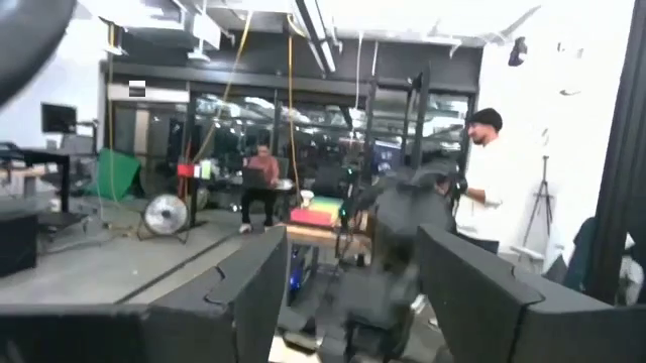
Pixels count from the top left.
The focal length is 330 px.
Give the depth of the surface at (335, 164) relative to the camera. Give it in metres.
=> 4.69
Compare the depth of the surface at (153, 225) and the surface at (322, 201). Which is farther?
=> surface at (153, 225)
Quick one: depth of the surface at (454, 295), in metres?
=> 0.08
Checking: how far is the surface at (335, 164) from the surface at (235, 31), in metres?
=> 2.37
